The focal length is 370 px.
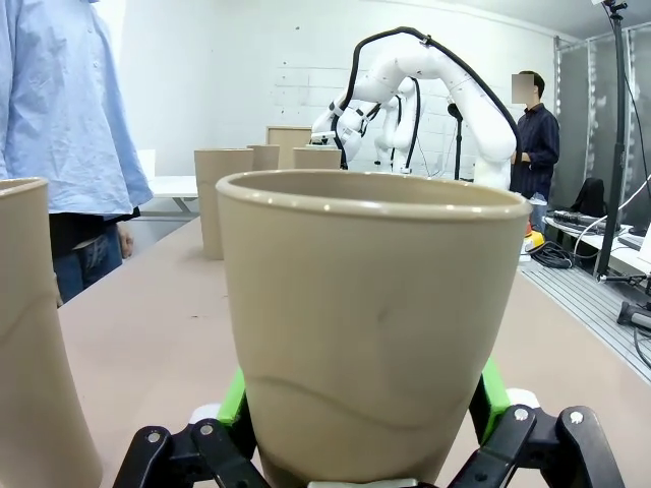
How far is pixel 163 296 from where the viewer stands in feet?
1.298

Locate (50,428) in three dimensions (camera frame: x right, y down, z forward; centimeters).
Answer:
(-12.3, 7.9, 11.7)

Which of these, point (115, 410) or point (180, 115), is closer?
point (115, 410)

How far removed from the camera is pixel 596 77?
283.6 cm

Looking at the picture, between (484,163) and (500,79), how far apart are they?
3445 mm

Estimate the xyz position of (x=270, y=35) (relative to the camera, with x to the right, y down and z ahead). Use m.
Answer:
(-0.565, -2.157, 3.228)

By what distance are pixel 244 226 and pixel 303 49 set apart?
3826mm

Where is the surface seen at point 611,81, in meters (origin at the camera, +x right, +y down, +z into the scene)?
(2.836, -1.681, 2.588)

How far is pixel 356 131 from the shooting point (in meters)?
1.210

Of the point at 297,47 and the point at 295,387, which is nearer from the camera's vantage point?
the point at 295,387

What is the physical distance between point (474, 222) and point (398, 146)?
227.9 centimetres

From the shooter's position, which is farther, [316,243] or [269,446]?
[269,446]

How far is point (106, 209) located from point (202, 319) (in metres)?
0.455

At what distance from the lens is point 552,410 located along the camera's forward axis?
0.733 feet

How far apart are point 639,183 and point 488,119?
2.744 m

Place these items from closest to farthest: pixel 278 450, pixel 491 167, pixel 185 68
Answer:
pixel 278 450 → pixel 491 167 → pixel 185 68

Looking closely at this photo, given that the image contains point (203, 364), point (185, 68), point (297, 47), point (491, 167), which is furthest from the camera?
point (297, 47)

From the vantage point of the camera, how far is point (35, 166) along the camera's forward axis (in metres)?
0.505

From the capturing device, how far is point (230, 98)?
11.132ft

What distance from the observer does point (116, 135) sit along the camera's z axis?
70.3 centimetres

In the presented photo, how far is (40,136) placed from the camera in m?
0.505

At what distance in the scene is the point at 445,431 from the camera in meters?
0.087

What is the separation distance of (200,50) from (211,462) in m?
3.423
